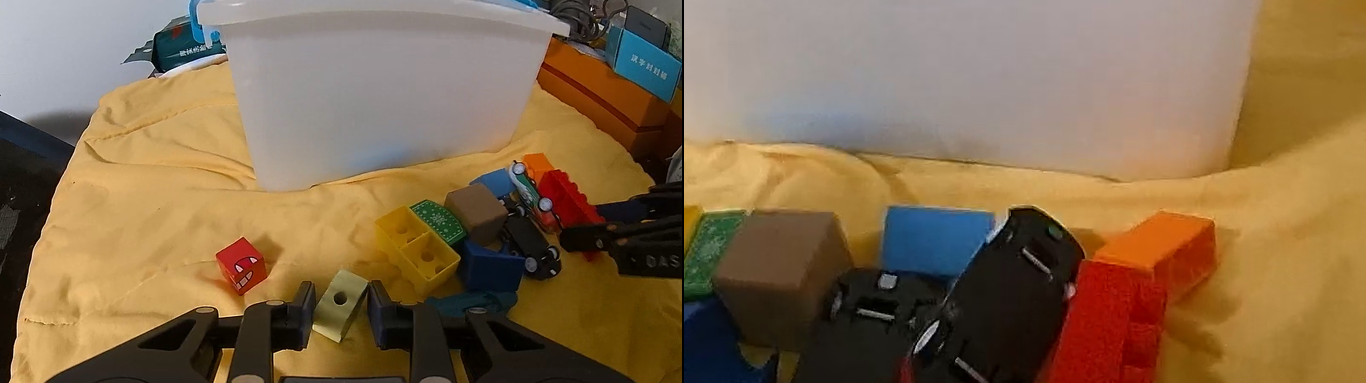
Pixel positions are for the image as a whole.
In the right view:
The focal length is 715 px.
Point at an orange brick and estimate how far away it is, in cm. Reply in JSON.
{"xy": [1165, 251], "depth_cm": 19.0}
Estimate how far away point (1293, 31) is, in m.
0.318
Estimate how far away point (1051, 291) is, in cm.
18.2
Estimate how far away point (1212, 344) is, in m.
0.191
